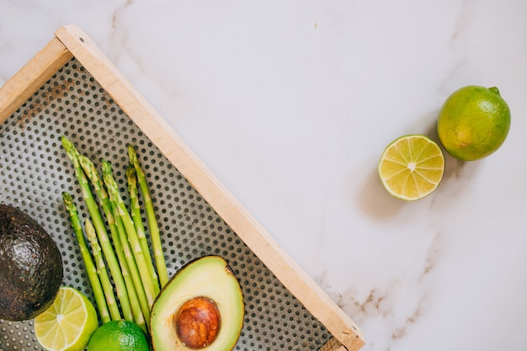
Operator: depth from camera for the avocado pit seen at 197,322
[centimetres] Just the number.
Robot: 53.5
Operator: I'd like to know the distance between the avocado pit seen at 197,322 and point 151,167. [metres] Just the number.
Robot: 0.124
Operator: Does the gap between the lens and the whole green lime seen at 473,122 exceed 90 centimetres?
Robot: No.
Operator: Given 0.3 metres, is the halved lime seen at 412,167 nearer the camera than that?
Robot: No.
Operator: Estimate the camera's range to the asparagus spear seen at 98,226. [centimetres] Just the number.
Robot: 58.6
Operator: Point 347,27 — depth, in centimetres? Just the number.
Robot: 61.5
